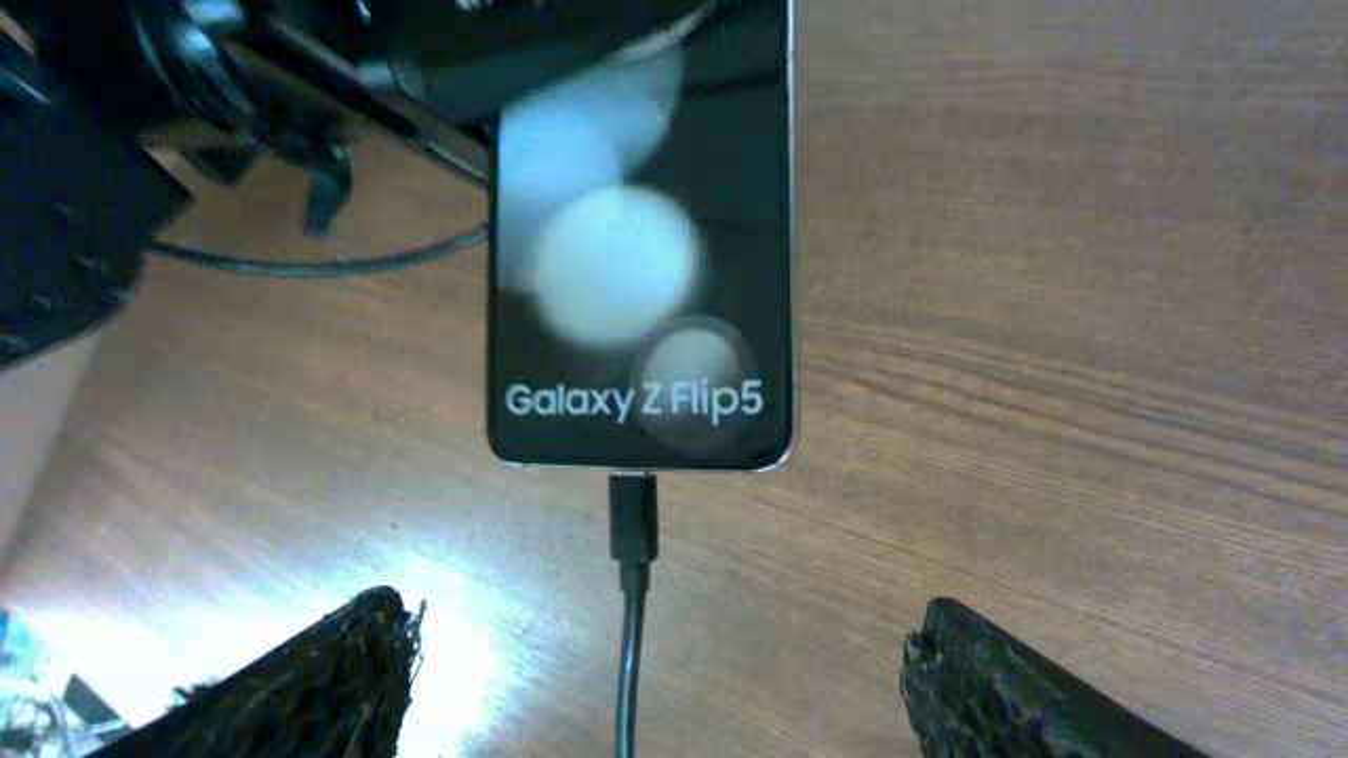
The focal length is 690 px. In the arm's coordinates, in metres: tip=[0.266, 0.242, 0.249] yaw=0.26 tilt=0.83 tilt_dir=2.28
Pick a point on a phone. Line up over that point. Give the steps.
Phone: at (643, 188)
Spot straight below the gripper: (906, 601)
Error right in the image ≈ -0.017 m
Error up in the image ≈ 0.086 m
Image right, in the arm's axes = (cos(yaw), sin(yaw)) = (cos(0.26), sin(0.26)) = (0.966, 0.257)
Image up, in the arm's axes = (-sin(yaw), cos(yaw)) = (-0.257, 0.966)
Move = error right * image right + error up * image up = -0.017 * (0.966, 0.257) + 0.086 * (-0.257, 0.966) = (-0.039, 0.079) m
Goal = tip + move = (0.266, 0.242) + (-0.039, 0.079) = (0.227, 0.321) m
Distance to move = sqrt((-0.039)^2 + 0.079^2) = 0.088 m
Lined up before moving (within 0.02 m)? 0.088 >= 0.02, so no
